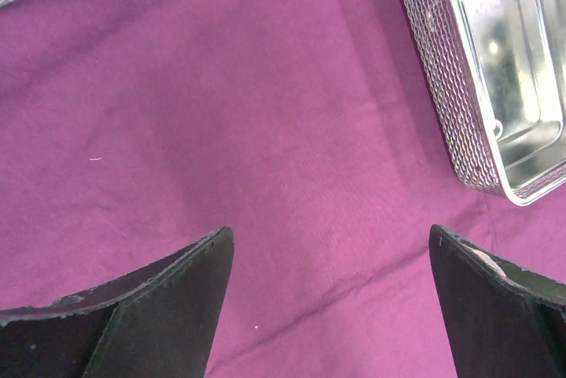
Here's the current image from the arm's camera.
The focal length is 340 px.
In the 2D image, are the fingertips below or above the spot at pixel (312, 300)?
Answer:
Above
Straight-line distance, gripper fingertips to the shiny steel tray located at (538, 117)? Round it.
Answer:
About 13 in
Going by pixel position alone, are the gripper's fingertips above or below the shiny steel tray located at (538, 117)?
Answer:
Below
